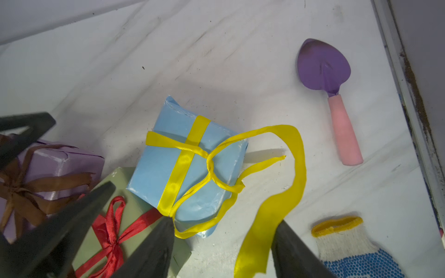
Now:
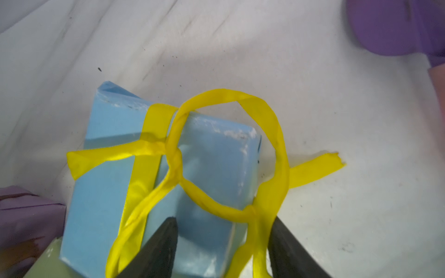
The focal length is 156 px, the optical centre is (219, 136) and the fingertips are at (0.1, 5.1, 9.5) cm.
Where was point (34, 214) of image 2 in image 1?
[89, 158]
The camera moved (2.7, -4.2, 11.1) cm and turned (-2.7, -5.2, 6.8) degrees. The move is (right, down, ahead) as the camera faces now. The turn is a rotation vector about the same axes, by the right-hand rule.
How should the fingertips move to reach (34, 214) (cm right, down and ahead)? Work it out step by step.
In image 1: (89, 158)
Lens distortion: small
With the camera's turn undone = (89, 158) rotated by (2.7, 5.2, -6.8) degrees = (115, 163)
Parallax in x = 115 - 34 = 81 px
Pixels from centre = 115 - 219 = -104 px
Depth = (focal length × move right - pixels from centre × move ahead) / parallax = (156 × 2.7 - (-104) × 11.1) / 81 = (421.2 - (-1154.4)) / 81 = 1575.6 / 81 = 19.5 cm
Right of the camera ≈ -23.2 cm
Down from the camera ≈ 9.2 cm
Offset = (right, down, depth) - fingertips = (-23.2, 9.2, 19.5) - (0.1, 5.1, 9.5) = (-23.3, 4.1, 10.0) cm
If I closed now, would that point be between the fingertips? no
